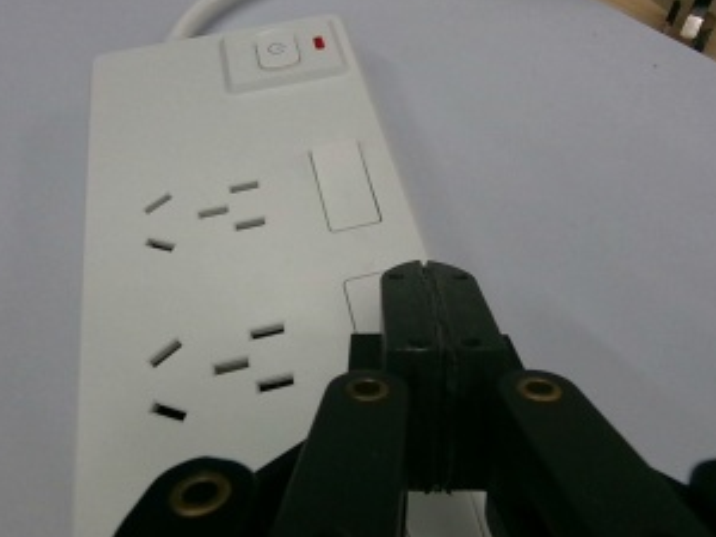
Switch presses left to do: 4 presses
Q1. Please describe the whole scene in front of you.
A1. A white block with slotted outlets lies on a pale, plain surface, with a cable leaving its far end. My black gripper reaches in from the bottom of the view, over the block's right side. Something shiny is partly visible in the top right corner.

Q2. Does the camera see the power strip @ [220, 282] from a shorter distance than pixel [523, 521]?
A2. no

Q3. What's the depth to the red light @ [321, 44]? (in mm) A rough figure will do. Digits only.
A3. 168

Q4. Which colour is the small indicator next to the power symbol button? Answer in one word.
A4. Red

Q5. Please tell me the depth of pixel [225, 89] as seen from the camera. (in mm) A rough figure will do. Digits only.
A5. 163

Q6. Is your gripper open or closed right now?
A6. My gripper is closed.

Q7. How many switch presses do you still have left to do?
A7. 4 presses

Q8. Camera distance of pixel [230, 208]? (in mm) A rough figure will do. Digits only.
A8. 138

